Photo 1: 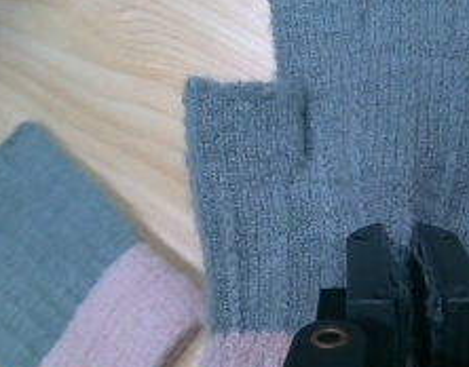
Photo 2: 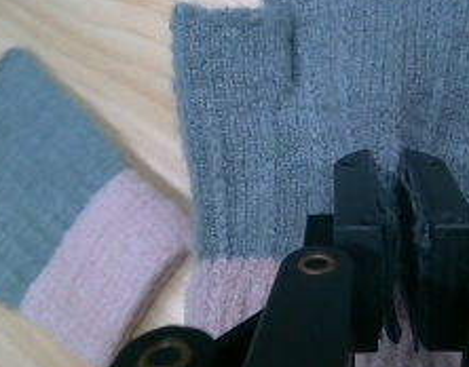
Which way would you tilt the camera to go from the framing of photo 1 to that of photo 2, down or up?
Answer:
Down.
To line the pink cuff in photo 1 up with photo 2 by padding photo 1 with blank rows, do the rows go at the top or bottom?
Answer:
Bottom.
